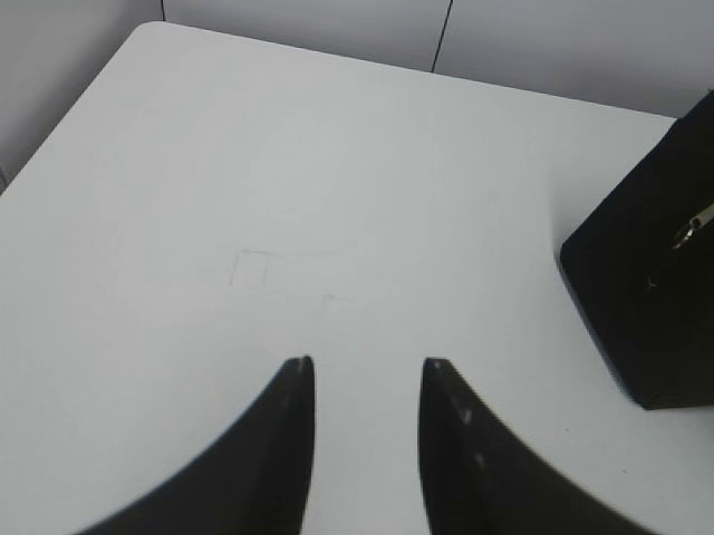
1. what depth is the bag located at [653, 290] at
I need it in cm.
Around 38.0 centimetres.
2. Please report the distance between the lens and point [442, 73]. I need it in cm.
Maybe 77.1 centimetres.
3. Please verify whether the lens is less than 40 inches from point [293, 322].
yep
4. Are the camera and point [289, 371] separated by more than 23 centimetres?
nope
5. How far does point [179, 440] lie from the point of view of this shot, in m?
I'd estimate 0.350 metres.
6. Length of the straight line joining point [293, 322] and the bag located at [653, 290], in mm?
Approximately 258 millimetres.
